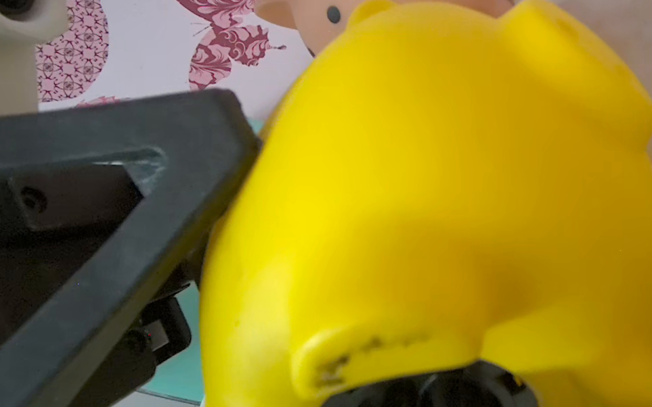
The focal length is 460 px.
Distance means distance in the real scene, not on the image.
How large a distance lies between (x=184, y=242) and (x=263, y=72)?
0.627 m

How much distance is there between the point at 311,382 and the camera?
7.4 cm

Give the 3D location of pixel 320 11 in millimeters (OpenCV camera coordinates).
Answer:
(-1, -82, 207)

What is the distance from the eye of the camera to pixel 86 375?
104 millimetres

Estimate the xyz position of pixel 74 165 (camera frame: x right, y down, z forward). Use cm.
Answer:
(-4.7, -0.8, 10.3)

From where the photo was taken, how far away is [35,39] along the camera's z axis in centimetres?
16.8

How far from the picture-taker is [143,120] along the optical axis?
102 millimetres

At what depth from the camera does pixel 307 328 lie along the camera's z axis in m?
0.072

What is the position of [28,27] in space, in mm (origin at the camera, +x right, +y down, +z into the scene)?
(-90, -53, 164)

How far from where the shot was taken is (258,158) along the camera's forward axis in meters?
0.097

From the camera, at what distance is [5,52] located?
0.165 meters

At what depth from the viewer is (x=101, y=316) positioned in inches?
3.85

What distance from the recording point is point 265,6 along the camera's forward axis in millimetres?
234

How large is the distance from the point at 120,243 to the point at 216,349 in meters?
0.027
